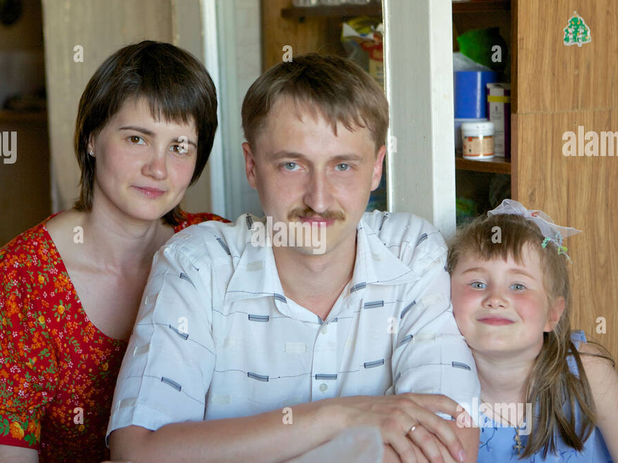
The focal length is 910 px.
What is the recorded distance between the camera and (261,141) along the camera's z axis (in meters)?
1.50

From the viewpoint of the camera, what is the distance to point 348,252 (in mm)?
1543

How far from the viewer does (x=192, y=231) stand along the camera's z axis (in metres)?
1.60

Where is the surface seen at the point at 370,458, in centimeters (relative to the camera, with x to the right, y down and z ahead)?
(7, 26, 104)

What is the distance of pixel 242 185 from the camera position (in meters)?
2.74

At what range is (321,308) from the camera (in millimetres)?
1539

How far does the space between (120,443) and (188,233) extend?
43cm

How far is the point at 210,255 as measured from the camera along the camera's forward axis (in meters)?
1.54

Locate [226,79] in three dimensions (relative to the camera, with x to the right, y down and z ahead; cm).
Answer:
(-25, -46, 275)

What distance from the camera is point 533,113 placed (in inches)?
73.2

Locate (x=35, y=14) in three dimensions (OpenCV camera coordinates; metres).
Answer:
(-1.13, -0.90, 3.78)

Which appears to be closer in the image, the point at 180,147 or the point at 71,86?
the point at 180,147

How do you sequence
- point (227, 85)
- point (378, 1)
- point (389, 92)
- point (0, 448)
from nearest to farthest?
1. point (0, 448)
2. point (389, 92)
3. point (378, 1)
4. point (227, 85)

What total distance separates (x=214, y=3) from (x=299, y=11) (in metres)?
0.31

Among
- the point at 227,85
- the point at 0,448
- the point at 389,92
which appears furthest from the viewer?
the point at 227,85

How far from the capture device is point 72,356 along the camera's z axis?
1.66m

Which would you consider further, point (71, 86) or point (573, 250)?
point (71, 86)

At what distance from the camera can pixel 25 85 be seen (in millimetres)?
3795

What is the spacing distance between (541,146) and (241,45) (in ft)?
3.76

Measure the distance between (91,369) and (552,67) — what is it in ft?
3.57

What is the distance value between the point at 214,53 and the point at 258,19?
0.16m

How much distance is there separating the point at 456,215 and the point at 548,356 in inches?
18.2

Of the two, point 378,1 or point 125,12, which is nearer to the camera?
point 378,1
